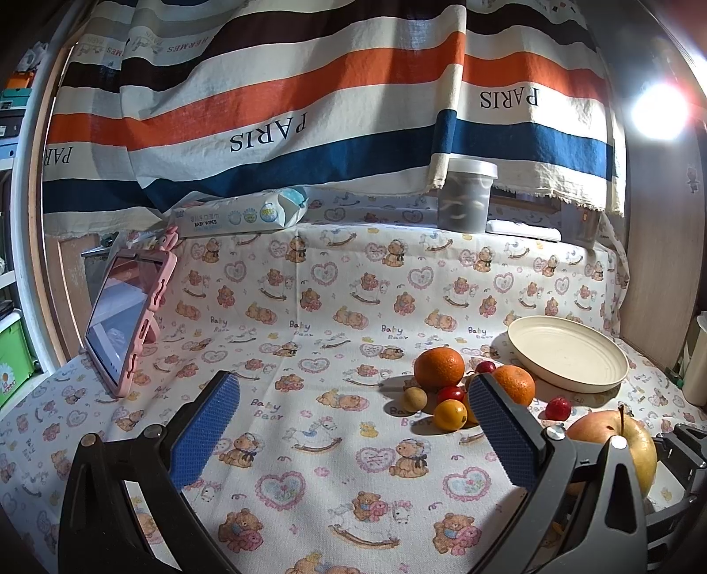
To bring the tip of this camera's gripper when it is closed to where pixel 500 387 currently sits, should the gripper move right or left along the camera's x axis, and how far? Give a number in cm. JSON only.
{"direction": "right", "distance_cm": 5.8}

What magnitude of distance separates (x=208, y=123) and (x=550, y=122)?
0.525 metres

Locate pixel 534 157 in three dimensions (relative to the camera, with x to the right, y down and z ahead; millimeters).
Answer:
(280, -210, 306)

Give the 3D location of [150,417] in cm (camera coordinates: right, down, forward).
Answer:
(-19.7, 12.1, 19.2)

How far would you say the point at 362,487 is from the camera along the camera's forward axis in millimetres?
154

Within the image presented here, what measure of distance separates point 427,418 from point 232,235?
34.2 centimetres

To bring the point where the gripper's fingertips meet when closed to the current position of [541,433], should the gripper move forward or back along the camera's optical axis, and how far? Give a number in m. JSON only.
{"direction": "back", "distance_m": 0.071}

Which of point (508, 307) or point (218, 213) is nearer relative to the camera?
point (218, 213)

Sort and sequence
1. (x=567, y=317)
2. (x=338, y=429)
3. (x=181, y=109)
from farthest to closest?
(x=567, y=317)
(x=181, y=109)
(x=338, y=429)

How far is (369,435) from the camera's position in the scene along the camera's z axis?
0.203 m

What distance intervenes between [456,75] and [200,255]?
45.4 centimetres

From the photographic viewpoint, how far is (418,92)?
1.036 feet

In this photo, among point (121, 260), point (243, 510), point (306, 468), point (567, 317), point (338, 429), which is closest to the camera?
point (243, 510)

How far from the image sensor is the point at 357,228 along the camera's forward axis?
1.188 ft

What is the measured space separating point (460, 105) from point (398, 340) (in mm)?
405

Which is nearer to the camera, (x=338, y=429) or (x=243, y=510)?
(x=243, y=510)

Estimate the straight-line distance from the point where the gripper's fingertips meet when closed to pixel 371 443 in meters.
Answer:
0.107

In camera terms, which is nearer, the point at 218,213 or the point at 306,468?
the point at 306,468

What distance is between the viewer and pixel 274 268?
0.371 m

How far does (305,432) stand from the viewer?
204mm

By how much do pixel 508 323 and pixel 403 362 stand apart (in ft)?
0.685

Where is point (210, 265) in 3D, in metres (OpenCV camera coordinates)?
(-0.213, -0.044, 0.367)

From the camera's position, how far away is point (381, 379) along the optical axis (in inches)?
11.08

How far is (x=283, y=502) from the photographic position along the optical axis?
13.7cm

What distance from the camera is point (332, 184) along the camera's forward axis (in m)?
0.395

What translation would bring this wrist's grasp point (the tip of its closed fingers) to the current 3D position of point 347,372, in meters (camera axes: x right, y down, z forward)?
(-0.004, 0.051, 0.162)

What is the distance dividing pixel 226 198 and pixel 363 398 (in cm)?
32.7
